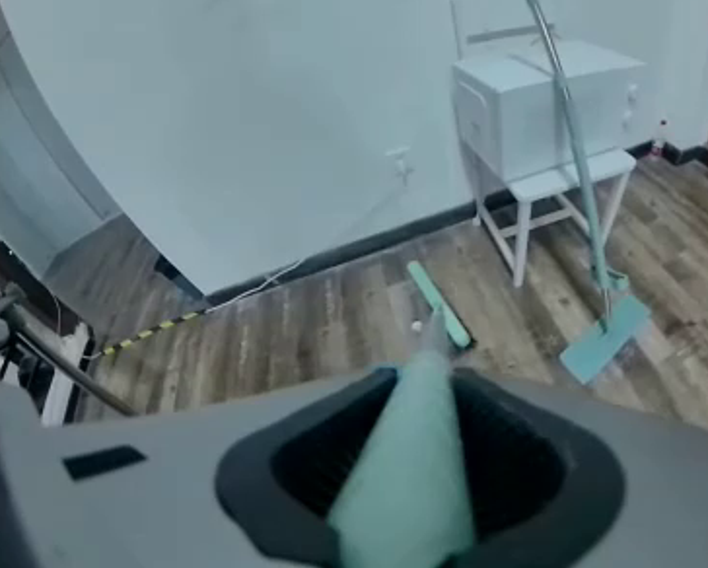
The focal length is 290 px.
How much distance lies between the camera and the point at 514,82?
1.501ft

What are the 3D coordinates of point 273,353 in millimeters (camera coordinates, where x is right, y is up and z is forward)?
(-314, -269, 1179)

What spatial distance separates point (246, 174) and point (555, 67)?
3.143 ft

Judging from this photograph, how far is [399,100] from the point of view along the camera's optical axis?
78.9 cm

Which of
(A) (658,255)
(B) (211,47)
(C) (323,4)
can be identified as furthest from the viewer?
(A) (658,255)

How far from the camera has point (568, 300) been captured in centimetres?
82.0

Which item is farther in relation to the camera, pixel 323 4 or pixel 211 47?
pixel 211 47

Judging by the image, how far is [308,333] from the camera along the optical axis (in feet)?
3.841

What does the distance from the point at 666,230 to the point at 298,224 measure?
149.6 cm

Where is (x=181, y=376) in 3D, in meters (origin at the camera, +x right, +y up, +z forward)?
(-0.766, -0.422, 1.288)

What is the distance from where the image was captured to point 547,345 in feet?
2.577

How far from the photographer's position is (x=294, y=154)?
3.006ft

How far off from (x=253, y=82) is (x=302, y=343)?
0.898 meters

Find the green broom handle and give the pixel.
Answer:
[393, 498]

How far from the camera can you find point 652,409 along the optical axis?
543mm

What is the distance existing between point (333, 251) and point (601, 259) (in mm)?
992

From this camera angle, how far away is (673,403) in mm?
513

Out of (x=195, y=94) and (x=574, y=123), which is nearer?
(x=574, y=123)
